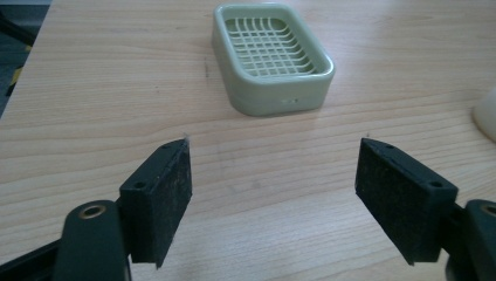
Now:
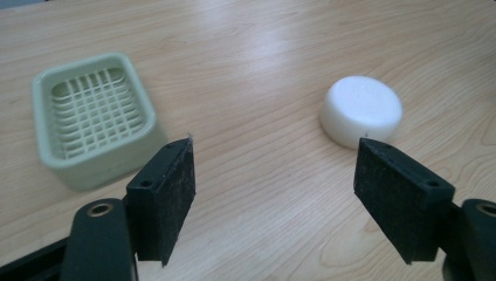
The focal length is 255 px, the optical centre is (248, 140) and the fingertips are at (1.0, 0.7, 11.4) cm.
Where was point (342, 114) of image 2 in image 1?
out of view
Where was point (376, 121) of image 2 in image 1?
out of view
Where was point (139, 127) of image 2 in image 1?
[307, 73]
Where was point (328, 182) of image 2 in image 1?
[486, 174]
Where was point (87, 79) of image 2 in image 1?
[252, 22]
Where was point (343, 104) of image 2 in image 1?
out of view
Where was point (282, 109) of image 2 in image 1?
[430, 97]
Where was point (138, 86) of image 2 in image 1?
[312, 36]
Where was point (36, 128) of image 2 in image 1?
[226, 46]
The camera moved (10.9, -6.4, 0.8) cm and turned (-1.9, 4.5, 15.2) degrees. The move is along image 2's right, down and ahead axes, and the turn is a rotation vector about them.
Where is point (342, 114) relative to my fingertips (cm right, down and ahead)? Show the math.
Match in image 1: out of view, so can't triangulate
Estimated depth ~ 20.7 cm
Right of the camera = (x - centre x) * depth / focal length = (342 - 248) * 20.7 / 255 = 7.6 cm
Down from the camera = (y - centre y) * depth / focal length = (114 - 140) * 20.7 / 255 = -2.1 cm
From the fingertips = (right, down, depth) - fingertips = (7.6, -2.1, 20.7) - (1.0, 0.7, 11.4) = (6.6, -2.8, 9.3) cm
Between the fingers? no
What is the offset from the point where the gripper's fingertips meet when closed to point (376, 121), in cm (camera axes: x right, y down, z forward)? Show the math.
Match in image 1: out of view, so can't triangulate
Estimated depth ~ 20.0 cm
Right of the camera = (x - centre x) * depth / focal length = (376 - 248) * 20.0 / 255 = 10.0 cm
Down from the camera = (y - centre y) * depth / focal length = (121 - 140) * 20.0 / 255 = -1.5 cm
From the fingertips = (right, down, depth) - fingertips = (10.0, -1.5, 20.0) - (1.0, 0.7, 11.4) = (9.0, -2.2, 8.6) cm
Between the fingers? no
